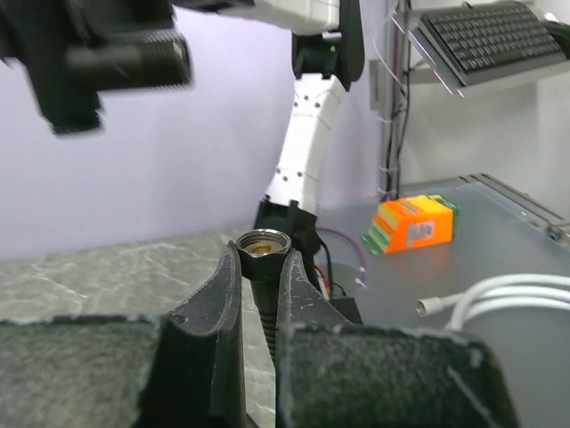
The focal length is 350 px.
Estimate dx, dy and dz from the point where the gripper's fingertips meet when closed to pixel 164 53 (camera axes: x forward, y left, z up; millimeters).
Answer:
(-18, 39, 80)

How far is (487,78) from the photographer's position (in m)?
0.549

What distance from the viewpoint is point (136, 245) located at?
0.756m

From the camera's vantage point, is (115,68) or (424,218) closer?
(115,68)

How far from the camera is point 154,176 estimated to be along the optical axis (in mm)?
756

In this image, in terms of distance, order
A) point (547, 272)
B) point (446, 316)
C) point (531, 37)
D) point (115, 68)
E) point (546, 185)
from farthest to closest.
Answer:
point (546, 185) → point (531, 37) → point (547, 272) → point (446, 316) → point (115, 68)

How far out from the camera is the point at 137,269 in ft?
2.202

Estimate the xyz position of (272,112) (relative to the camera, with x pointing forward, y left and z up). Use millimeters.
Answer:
(724, 24, 215)

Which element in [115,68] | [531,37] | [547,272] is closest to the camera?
[115,68]

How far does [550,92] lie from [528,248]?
0.507 metres

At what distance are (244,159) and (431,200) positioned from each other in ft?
1.278

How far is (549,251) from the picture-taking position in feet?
1.924

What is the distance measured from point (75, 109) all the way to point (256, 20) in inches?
11.94

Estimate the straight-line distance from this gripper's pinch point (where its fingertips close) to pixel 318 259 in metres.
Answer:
0.486

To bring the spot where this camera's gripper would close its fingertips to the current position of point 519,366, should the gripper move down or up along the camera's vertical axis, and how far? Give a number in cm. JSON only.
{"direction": "down", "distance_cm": 15.5}

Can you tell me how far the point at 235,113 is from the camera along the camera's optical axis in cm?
71.6

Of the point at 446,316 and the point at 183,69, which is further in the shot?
the point at 446,316

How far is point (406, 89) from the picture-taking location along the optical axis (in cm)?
69.4

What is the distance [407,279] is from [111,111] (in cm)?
63.6

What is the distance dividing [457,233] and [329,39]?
405 mm

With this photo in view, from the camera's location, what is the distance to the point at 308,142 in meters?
0.480

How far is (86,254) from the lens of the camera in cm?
74.4

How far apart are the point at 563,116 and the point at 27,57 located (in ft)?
3.714

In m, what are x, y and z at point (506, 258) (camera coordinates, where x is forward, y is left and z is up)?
(0.580, -0.373, -0.070)

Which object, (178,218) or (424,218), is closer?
(424,218)

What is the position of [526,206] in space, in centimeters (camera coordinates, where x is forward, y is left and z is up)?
(72.3, -50.9, 2.1)

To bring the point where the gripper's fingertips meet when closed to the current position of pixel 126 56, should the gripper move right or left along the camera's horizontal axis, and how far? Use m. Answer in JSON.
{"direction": "left", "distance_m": 0.053}
